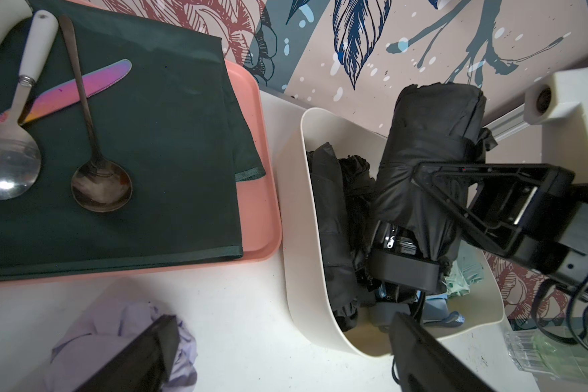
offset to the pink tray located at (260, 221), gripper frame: 0.028 metres to the left; 0.054 metres down; 0.156 metres forward
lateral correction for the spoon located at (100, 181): left
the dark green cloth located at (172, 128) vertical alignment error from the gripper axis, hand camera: 0.040 metres up
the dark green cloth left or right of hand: left
